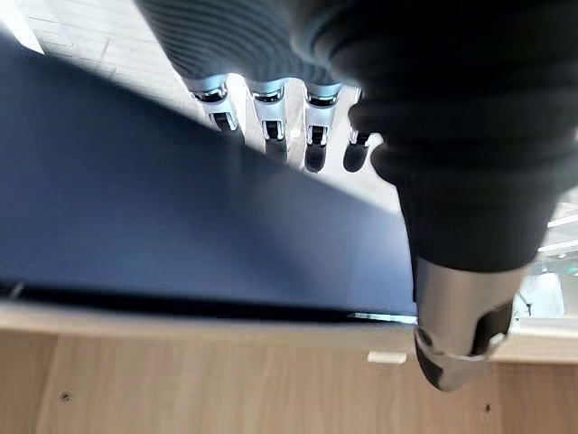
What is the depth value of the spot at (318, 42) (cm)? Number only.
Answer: 6.1
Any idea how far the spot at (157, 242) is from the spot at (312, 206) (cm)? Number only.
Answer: 6.2
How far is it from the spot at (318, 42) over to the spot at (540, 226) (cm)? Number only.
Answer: 6.6
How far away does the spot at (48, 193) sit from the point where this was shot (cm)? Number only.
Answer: 8.8
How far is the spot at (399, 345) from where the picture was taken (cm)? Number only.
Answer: 16.2
